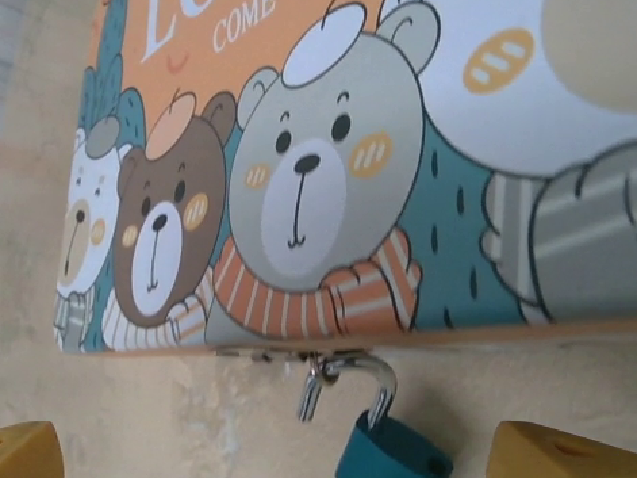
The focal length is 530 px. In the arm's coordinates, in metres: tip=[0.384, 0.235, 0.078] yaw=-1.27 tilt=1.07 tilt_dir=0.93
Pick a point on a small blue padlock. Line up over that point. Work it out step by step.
Small blue padlock: pixel (391, 474)
Spot straight below the gripper: (443, 443)
Error right in the image ≈ -0.008 m
Error up in the image ≈ -0.007 m
Image right, in the arm's axes = (cos(yaw), sin(yaw)) = (cos(-1.27), sin(-1.27)) = (0.296, -0.955)
Image up, in the arm's axes = (-sin(yaw), cos(yaw)) = (0.955, 0.296)
Move = error right · image right + error up · image up = -0.008 · (0.296, -0.955) + (-0.007) · (0.955, 0.296) = (-0.009, 0.006) m
Goal = tip + move = (0.384, 0.235) + (-0.009, 0.006) = (0.375, 0.241) m
Length of the move = √((-0.009)² + 0.006²) = 0.011 m
Lined up before the move (within 0.02 m)? 0.011 < 0.02, so yes
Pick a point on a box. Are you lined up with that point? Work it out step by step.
Box: pixel (352, 140)
Spot straight below the gripper: (443, 443)
Error right in the image ≈ 0.029 m (as if seen from straight overhead; perspective puts the point's pixel left of the landing spot)
Error up in the image ≈ 0.046 m
Image right, in the arm's axes = (cos(yaw), sin(yaw)) = (cos(-1.27), sin(-1.27)) = (0.296, -0.955)
Image up, in the arm's axes = (-sin(yaw), cos(yaw)) = (0.955, 0.296)
Move = error right · image right + error up · image up = 0.029 · (0.296, -0.955) + 0.046 · (0.955, 0.296) = (0.053, -0.014) m
Goal = tip + move = (0.384, 0.235) + (0.053, -0.014) = (0.437, 0.221) m
Length of the move = √(0.053² + (-0.014)²) = 0.055 m
Lined up (within 0.02 m)? 0.055 ≥ 0.02, so no
